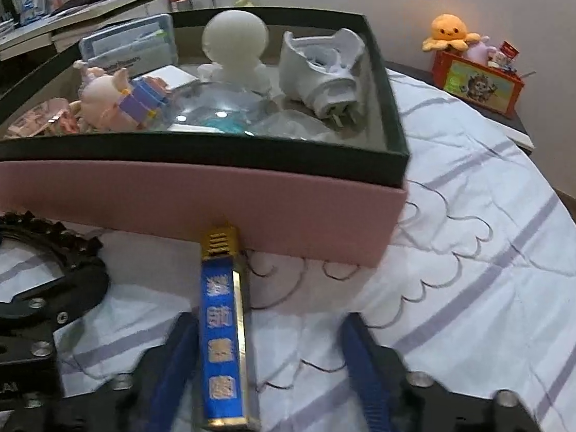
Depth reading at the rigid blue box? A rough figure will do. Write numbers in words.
Ten centimetres

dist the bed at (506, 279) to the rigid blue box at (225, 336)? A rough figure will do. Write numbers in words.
Thirteen centimetres

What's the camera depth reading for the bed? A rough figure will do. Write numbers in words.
Twelve centimetres

